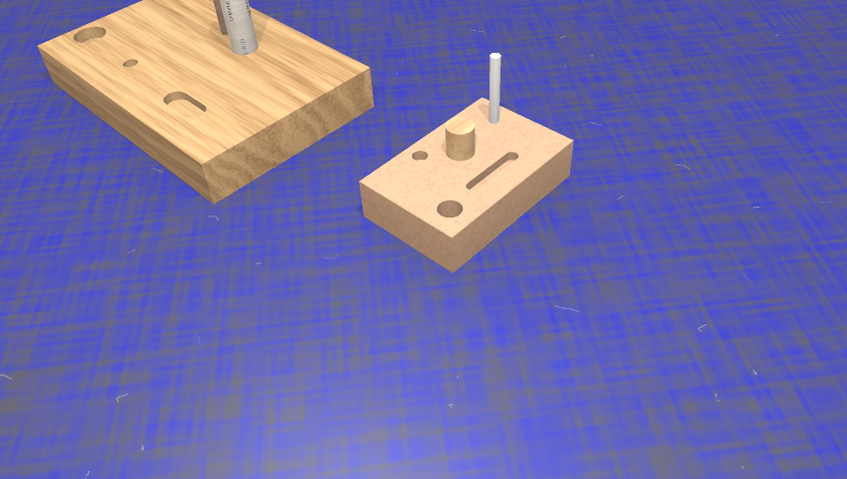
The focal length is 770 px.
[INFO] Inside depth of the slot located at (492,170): 0.6 cm
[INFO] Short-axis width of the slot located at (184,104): 1.6 cm
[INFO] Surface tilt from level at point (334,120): 90 degrees
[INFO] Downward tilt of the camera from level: 44 degrees
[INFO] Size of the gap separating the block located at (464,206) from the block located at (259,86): 7.8 cm
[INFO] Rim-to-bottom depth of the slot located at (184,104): 0.6 cm
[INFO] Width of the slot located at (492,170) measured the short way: 0.8 cm
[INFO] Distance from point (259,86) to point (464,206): 17.9 cm
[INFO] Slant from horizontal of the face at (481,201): 0 degrees
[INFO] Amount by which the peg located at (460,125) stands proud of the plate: 1.9 cm
